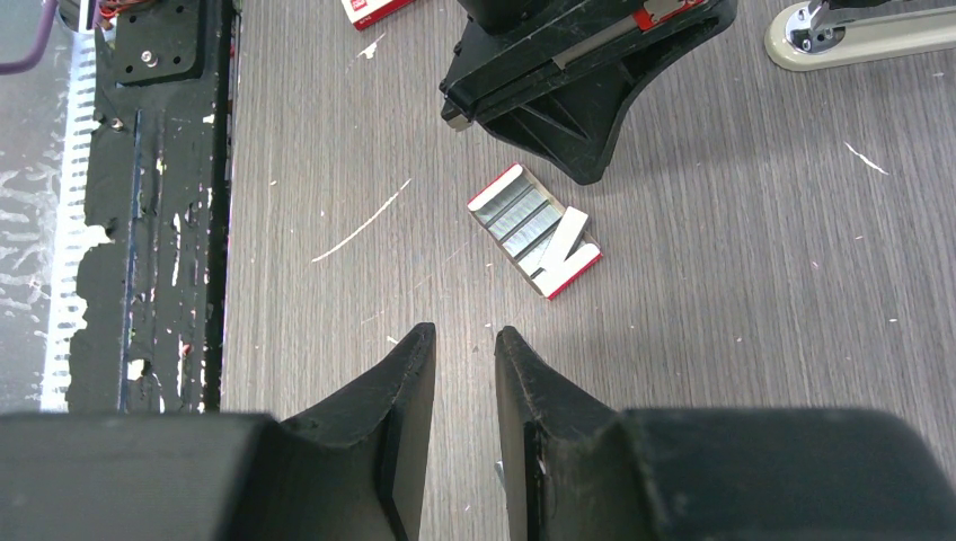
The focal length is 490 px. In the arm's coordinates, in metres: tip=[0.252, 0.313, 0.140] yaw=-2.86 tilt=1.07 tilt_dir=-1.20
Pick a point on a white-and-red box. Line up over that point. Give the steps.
White-and-red box: at (363, 21)
Going straight down, the gripper lands at: (503, 351)
Error right in the image: about -0.088 m
Error up in the image: about 0.213 m
Image right, in the arm's axes = (cos(yaw), sin(yaw)) = (cos(-2.86), sin(-2.86)) = (-0.961, -0.278)
Image up, in the arm's axes = (-sin(yaw), cos(yaw)) = (0.278, -0.961)
Move = error right * image right + error up * image up = -0.088 * (-0.961, -0.278) + 0.213 * (0.278, -0.961) = (0.144, -0.180) m
Target = tip + move = (0.252, 0.313) + (0.144, -0.180) = (0.396, 0.133) m
Length of the move = sqrt(0.144^2 + (-0.180)^2) = 0.231 m
Lined up already (within 0.02 m)? 0.231 >= 0.02, so no
